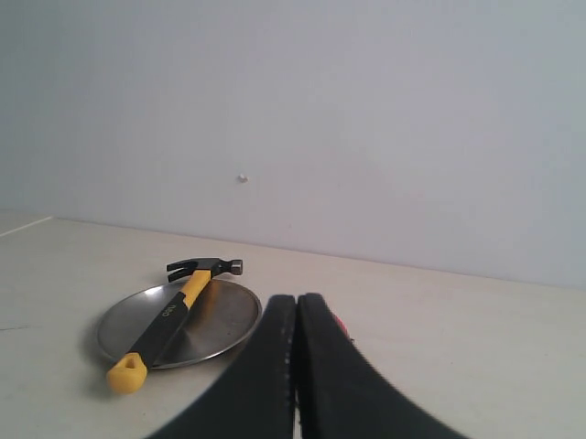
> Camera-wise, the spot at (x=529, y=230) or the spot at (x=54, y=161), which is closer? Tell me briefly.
The spot at (x=529, y=230) is the nearer one.
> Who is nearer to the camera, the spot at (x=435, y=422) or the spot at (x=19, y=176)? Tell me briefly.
The spot at (x=435, y=422) is nearer.
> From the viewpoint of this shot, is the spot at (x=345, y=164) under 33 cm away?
No.
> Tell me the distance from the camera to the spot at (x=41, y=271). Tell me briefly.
77.0 cm.
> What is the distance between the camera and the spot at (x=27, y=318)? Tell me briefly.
It's about 62.2 cm away.
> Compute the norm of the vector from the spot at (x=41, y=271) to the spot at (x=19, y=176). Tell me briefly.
Best guess: 41.6 cm.
